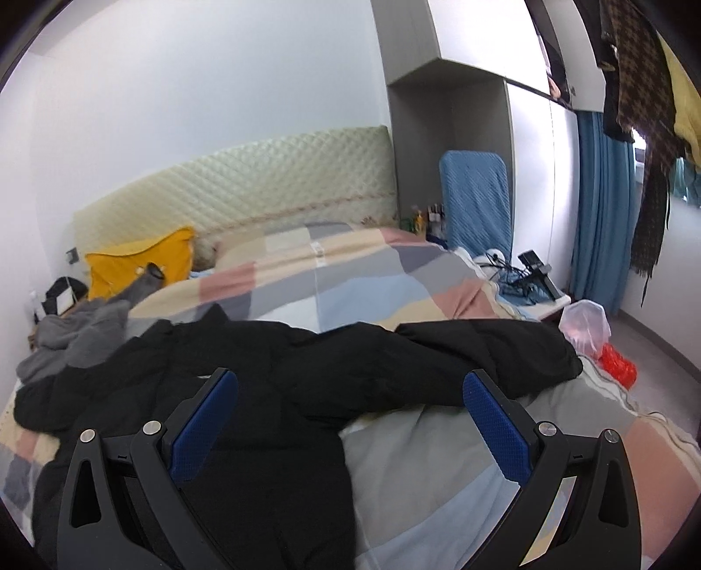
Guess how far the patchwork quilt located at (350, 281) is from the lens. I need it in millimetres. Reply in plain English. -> The z-distance from the camera to the patchwork quilt located at (350, 281) is 675 mm.
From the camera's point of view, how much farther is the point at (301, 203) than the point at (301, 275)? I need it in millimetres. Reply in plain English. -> Compared with the point at (301, 275), the point at (301, 203) is farther from the lens by 390 mm.
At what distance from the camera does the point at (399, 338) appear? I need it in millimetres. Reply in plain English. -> Seen from the camera, the point at (399, 338) lies at a depth of 380 mm.
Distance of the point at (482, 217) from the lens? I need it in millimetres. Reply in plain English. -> From the viewpoint of this photo, the point at (482, 217) is 932 mm away.
